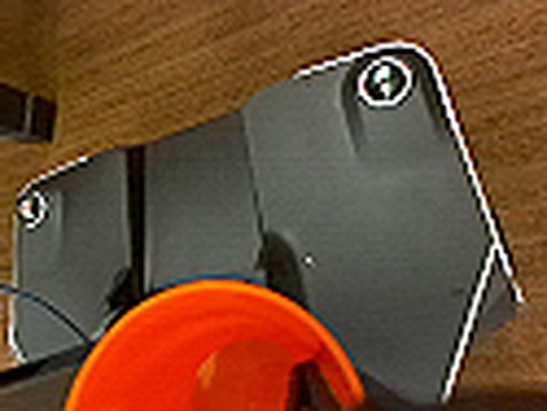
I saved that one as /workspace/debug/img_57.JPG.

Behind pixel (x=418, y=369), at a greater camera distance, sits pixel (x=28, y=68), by 20.9 inches.
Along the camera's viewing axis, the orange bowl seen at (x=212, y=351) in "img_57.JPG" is 6.2 inches out.
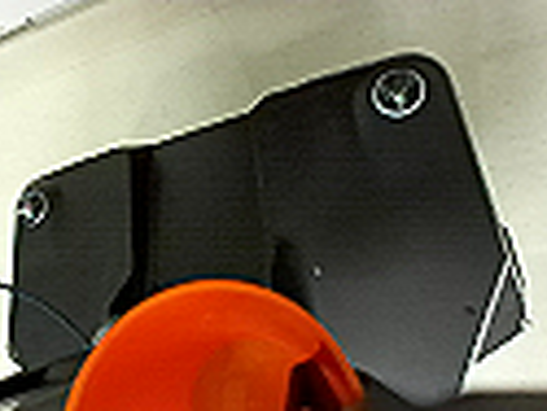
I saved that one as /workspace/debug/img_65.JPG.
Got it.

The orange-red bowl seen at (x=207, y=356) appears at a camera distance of 5.9 inches.
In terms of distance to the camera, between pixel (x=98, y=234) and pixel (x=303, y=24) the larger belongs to pixel (x=303, y=24).
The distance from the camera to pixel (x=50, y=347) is 21.0 inches.
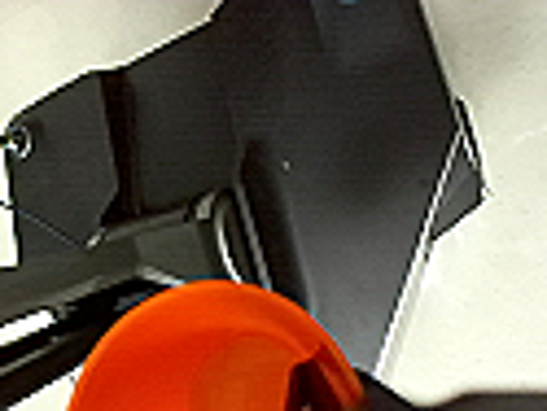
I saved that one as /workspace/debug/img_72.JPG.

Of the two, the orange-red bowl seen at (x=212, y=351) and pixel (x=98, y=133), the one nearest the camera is the orange-red bowl seen at (x=212, y=351).
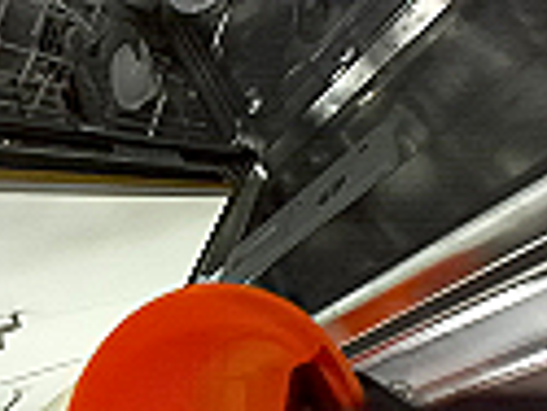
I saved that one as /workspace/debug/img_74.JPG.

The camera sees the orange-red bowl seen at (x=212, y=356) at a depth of 5.7 inches.
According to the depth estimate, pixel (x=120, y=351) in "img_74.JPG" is 5.3 inches from the camera.
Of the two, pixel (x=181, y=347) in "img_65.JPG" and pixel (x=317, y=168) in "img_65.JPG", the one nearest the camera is pixel (x=181, y=347) in "img_65.JPG".
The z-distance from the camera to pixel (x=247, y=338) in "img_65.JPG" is 5.8 inches.
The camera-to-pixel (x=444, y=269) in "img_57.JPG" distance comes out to 15.1 inches.
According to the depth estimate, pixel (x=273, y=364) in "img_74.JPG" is 5.6 inches from the camera.
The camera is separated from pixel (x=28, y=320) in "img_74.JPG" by 23.5 inches.
